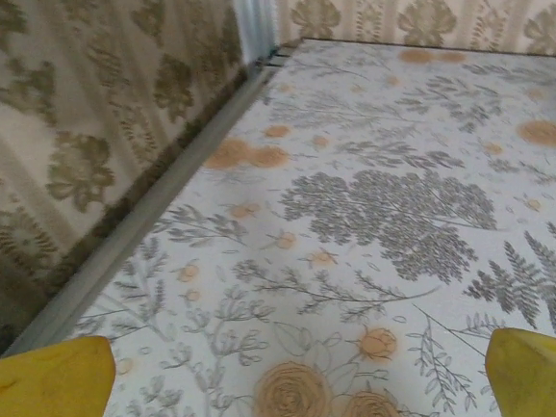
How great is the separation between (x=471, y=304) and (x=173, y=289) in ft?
0.612

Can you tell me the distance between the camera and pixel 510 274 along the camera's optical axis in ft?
0.742

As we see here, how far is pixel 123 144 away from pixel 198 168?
0.075 meters

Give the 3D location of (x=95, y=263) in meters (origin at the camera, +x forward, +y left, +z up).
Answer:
(0.296, 0.143, -0.043)

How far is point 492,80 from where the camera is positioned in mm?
387

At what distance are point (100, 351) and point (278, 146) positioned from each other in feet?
0.894

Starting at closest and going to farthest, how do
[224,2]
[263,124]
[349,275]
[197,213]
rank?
[349,275], [197,213], [263,124], [224,2]

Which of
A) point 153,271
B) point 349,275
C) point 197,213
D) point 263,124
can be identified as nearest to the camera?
point 349,275

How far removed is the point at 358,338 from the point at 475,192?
15.2 cm

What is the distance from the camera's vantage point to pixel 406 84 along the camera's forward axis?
0.399m

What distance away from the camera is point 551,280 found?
0.220 m

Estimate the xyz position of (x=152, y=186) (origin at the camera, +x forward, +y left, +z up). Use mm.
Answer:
(403, 133, 23)

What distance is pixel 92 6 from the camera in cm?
30.1

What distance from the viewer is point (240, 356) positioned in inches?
8.29

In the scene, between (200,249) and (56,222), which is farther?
(56,222)

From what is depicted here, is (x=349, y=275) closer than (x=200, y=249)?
Yes

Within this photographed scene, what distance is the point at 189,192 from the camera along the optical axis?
314 millimetres

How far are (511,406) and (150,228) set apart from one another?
0.856 ft

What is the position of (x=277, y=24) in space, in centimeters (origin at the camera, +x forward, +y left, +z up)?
(52.6, 0.1, 25.7)

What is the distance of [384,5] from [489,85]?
169 mm

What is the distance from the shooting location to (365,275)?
23.9 cm

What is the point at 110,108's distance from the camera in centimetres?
33.5

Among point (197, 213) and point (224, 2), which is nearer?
point (197, 213)
